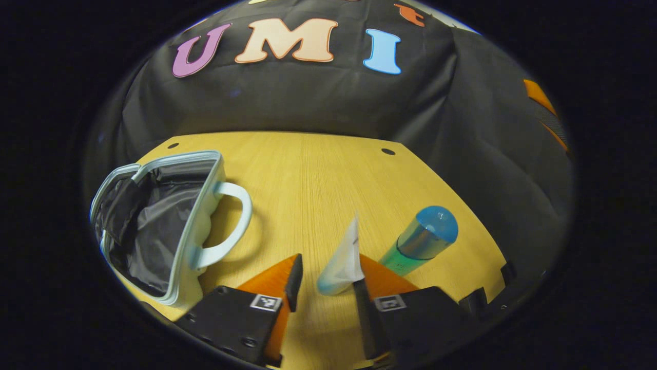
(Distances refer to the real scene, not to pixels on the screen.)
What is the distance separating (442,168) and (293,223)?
0.687 meters

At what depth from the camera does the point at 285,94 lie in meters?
0.471

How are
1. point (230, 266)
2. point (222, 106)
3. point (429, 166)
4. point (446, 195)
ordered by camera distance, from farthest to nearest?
point (429, 166) > point (222, 106) > point (446, 195) > point (230, 266)

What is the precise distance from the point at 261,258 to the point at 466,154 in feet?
2.660

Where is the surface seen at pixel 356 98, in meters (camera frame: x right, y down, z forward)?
(0.102, -0.369, 0.506)

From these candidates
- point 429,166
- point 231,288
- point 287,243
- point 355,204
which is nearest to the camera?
point 231,288

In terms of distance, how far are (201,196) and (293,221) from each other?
140 mm

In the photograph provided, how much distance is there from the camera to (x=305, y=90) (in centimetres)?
46.9

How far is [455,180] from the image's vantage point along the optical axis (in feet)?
1.959

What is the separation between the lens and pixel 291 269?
0.358ft

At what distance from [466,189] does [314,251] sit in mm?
802

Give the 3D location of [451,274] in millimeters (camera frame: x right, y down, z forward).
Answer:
(196, 154, 170)

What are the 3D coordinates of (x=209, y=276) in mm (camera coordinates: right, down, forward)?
(-149, 125, 135)

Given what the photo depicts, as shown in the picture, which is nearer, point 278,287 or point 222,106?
point 278,287

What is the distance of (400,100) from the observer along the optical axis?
511mm

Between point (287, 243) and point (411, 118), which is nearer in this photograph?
point (287, 243)

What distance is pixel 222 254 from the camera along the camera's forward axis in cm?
13.6

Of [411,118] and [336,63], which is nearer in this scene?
[336,63]

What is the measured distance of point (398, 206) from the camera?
0.297 meters

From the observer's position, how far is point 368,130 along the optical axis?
61.1 centimetres

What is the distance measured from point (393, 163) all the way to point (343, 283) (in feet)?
1.422

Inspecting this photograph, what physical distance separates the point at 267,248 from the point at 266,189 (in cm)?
13.7

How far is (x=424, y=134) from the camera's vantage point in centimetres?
55.7
